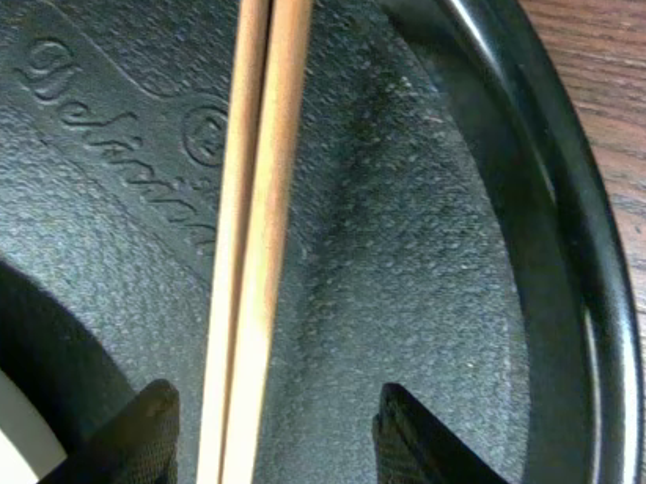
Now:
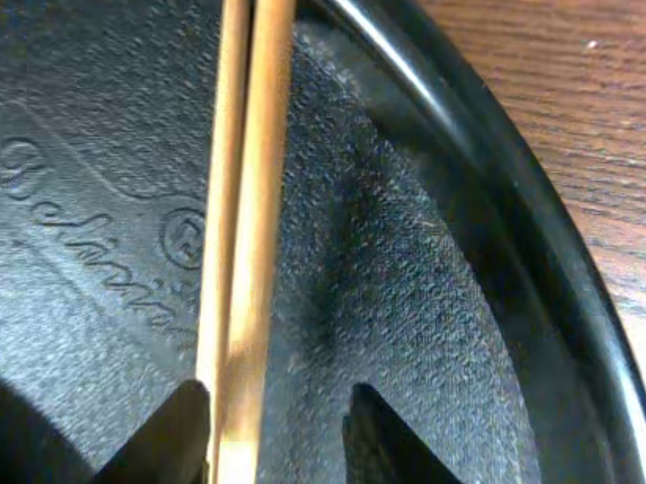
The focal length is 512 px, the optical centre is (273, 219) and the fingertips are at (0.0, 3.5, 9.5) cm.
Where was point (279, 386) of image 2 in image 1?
[291, 278]
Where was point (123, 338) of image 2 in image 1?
[144, 235]
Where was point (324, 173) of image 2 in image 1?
[341, 71]
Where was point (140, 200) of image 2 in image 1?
[164, 98]
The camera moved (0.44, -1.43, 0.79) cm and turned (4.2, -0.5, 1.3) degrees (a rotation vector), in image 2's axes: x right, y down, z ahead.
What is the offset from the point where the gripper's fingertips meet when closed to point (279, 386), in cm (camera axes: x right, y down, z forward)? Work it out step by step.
In image 1: (291, 278)
Lens distortion: small
Without the rotation = (291, 278) rotated by (-4.2, 0.5, -1.3) degrees = (297, 316)
Shift in y = 316 - 386 = -70 px
Pixels from centre = 316 - 219 = 97 px
Depth = (focal length · move down - pixels from centre · move ahead) / shift = (512 · (-1.43) - 97 · 0.79) / (-70) = (-732.16 - 76.63) / (-70) = -808.79 / (-70) = 11.6 cm
Right of the camera = (x - centre x) · depth / focal length = (279 - 273) · 11.6 / 512 = 0.1 cm
Down from the camera = (y - centre y) · depth / focal length = (386 - 219) · 11.6 / 512 = 3.8 cm
From the fingertips = (right, down, depth) - fingertips = (0.1, 3.8, 11.6) - (0.0, 3.5, 9.5) = (0.1, 0.3, 2.1) cm
Between the fingers? no
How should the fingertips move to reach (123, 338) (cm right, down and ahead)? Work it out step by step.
In image 1: (144, 235)
Lens distortion: small
Without the rotation = (144, 235) rotated by (-4.2, 0.5, -1.3) degrees = (149, 276)
Shift in y = 276 - 338 = -62 px
Pixels from centre = 276 - 219 = 57 px
Depth = (focal length · move down - pixels from centre · move ahead) / shift = (512 · (-1.43) - 57 · 0.79) / (-62) = (-732.16 - 45.03) / (-62) = -777.19 / (-62) = 12.5 cm
Right of the camera = (x - centre x) · depth / focal length = (123 - 273) · 12.5 / 512 = -3.7 cm
Down from the camera = (y - centre y) · depth / focal length = (338 - 219) · 12.5 / 512 = 2.9 cm
From the fingertips = (right, down, depth) - fingertips = (-3.7, 2.9, 12.5) - (0.0, 3.5, 9.5) = (-3.7, -0.6, 3.0) cm
Between the fingers? no
